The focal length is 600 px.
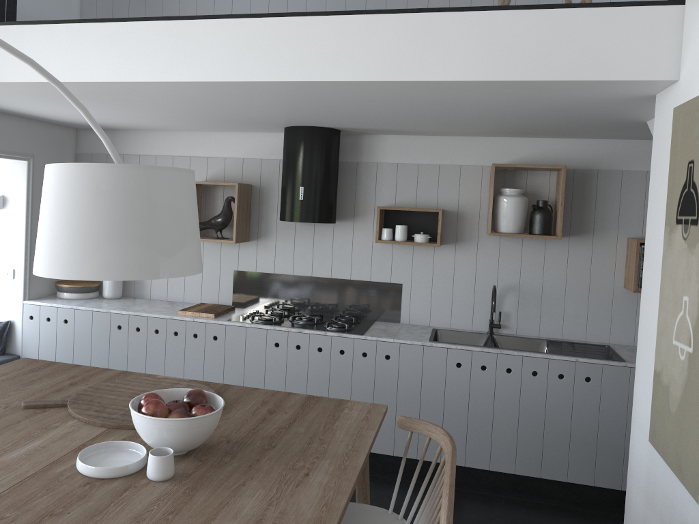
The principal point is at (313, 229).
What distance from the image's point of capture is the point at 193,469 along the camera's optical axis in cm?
191

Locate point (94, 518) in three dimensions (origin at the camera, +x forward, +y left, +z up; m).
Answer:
(1.59, 0.58, -0.76)

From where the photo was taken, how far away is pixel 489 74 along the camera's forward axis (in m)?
2.48

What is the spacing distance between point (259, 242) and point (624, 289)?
104 inches

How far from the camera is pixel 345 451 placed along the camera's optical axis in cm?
211

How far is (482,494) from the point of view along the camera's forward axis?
375 cm

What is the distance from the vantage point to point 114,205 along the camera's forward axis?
1.49 meters

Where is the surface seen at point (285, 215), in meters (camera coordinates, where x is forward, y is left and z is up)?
(4.31, 0.21, 0.10)

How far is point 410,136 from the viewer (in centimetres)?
446

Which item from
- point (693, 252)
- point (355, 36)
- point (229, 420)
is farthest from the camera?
point (355, 36)

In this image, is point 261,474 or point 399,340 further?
point 399,340

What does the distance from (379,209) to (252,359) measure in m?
1.37

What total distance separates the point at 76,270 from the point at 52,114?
3.21 metres

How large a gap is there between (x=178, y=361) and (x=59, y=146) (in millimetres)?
2073

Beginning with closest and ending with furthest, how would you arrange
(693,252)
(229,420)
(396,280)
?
(693,252), (229,420), (396,280)

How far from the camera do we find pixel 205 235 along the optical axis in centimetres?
488

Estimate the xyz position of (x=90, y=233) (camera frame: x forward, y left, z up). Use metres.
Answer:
(1.48, 0.55, -0.01)

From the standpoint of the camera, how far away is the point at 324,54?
2656 mm

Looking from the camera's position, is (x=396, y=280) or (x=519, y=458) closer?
(x=519, y=458)

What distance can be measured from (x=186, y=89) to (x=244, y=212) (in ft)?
5.65

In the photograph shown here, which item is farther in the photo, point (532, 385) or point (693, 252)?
point (532, 385)

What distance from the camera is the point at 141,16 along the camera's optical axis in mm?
2956

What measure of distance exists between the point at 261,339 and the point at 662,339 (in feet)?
8.59
